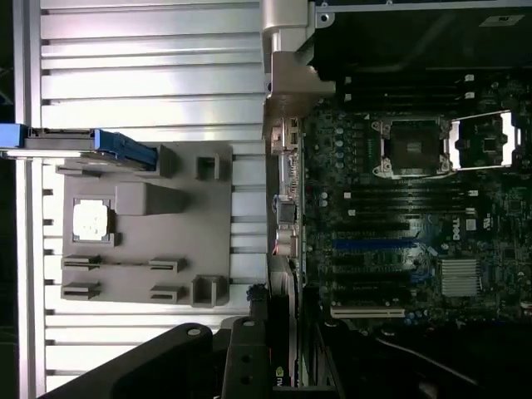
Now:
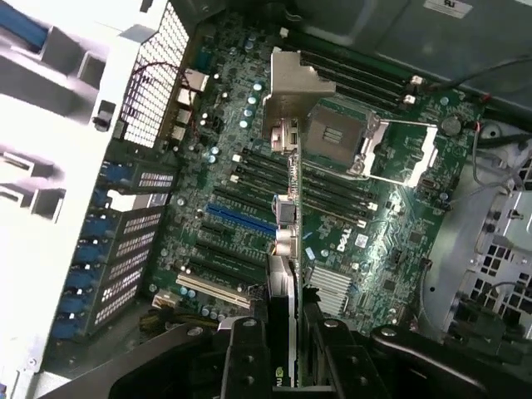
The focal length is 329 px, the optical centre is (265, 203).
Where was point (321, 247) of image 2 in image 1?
[439, 242]
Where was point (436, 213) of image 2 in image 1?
[525, 178]
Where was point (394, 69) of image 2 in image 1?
[444, 75]
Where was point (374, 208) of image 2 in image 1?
[475, 194]
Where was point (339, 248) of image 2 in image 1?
[455, 237]
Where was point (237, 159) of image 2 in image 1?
[348, 195]
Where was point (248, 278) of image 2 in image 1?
[389, 292]
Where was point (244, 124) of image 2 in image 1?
[340, 164]
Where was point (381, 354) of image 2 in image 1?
on the gripper
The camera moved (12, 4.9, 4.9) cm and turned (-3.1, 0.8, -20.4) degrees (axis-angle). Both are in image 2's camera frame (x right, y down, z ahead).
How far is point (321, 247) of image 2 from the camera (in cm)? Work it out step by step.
Same point in image 1: (439, 242)
Lens distortion: small
Corrected for the turn = (439, 242) rotated by (3.1, -0.8, 20.4) degrees = (411, 281)
Shift in x = 411 - 321 = 90 px
Pixels from centre = 411 - 265 = 146 px
Depth = (focal length × move right - pixels from centre × move ahead) / shift = (329 × 12 - 146 × 4.9) / 90 = (3948 - 715.4) / 90 = 3232.6 / 90 = 35.9 cm
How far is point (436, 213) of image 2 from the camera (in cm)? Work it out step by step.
Same point in image 1: (525, 178)
Lens distortion: small
Corrected for the turn = (525, 178) rotated by (3.1, -0.8, 20.4) degrees = (513, 251)
Shift in x = 513 - 436 = 77 px
Pixels from centre = 513 - 265 = 248 px
Depth = (focal length × move right - pixels from centre × move ahead) / shift = (329 × 12 - 248 × 4.9) / 77 = (3948 - 1215.2) / 77 = 2732.8 / 77 = 35.5 cm
